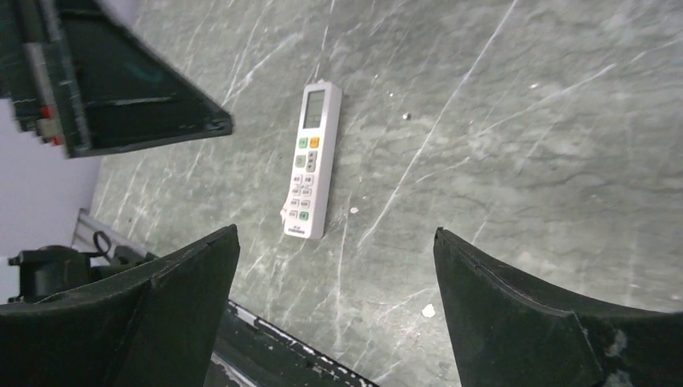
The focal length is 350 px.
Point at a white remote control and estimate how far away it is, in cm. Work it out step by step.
Pixel: (304, 210)
Opposite edges: (300, 236), (322, 82)
Size in the image = √((322 - 300)² + (236 - 82)²) = 156 px
Real size ≈ 14.8 cm
Distance from the camera = focal length × real size / size in the image = 350 × 14.8 / 156 = 33.2 cm
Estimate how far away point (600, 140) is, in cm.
22.0
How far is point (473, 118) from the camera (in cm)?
26.8
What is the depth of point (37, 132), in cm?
16.9
